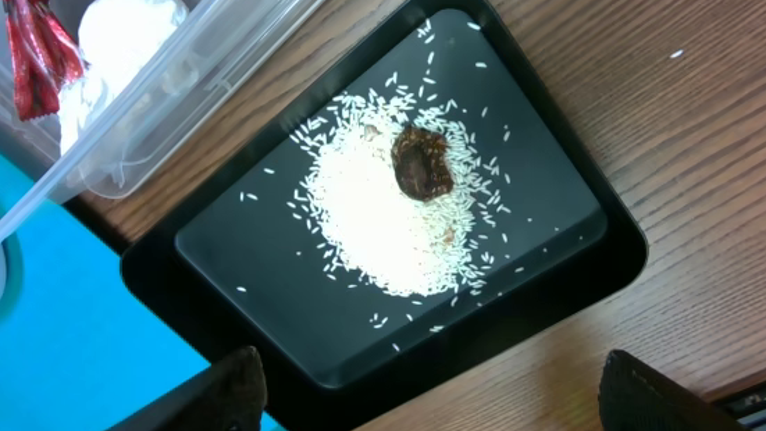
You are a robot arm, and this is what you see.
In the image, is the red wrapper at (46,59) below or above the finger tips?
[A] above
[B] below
A
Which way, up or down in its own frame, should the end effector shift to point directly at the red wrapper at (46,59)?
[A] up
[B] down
A
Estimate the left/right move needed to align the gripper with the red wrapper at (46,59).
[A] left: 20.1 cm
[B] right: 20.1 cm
A
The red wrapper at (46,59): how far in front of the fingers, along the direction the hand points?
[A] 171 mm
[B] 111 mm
A
